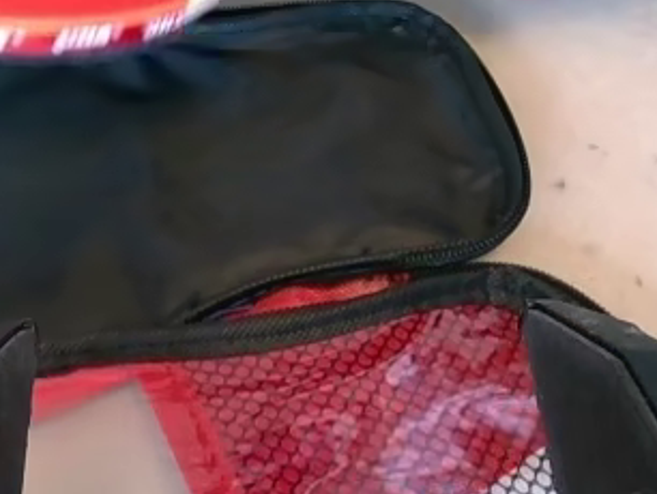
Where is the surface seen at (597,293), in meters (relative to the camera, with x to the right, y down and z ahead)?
(0.074, 0.013, 0.247)

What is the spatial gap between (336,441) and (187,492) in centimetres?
3.9

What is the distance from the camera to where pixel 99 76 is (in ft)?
0.94

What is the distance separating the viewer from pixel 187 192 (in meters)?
0.26

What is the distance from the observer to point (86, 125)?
10.83 inches

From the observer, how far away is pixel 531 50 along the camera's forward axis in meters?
0.31

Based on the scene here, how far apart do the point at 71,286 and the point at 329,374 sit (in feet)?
0.26

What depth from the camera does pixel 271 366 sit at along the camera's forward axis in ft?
0.73

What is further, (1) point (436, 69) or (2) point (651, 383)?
(1) point (436, 69)

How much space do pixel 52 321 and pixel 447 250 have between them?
0.11 m

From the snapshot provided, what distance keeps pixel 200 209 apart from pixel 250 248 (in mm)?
21

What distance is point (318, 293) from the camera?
0.24 m

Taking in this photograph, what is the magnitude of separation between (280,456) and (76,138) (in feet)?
0.42

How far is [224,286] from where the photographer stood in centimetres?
23.8

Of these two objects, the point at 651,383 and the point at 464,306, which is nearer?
the point at 651,383

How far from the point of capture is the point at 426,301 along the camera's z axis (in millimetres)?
233

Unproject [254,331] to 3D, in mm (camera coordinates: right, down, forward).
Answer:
(-20, 22, 223)

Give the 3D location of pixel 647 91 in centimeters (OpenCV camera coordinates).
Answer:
(10.2, -5.0, 29.4)

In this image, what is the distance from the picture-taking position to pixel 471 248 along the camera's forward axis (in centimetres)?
24.4
